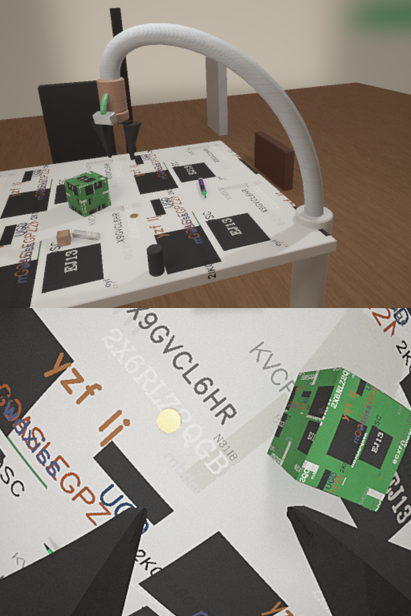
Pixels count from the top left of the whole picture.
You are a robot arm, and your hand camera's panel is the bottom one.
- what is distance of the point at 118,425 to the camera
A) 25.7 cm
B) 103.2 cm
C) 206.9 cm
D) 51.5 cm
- A
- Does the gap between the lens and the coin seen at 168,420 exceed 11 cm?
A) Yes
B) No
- A
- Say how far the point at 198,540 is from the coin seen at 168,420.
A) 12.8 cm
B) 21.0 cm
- A
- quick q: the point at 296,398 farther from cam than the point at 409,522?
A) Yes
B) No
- B
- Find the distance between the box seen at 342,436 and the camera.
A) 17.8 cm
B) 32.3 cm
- A
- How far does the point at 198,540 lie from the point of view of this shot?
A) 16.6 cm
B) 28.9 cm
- B
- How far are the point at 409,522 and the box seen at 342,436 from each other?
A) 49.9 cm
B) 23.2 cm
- B
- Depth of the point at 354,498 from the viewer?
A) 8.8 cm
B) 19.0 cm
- B
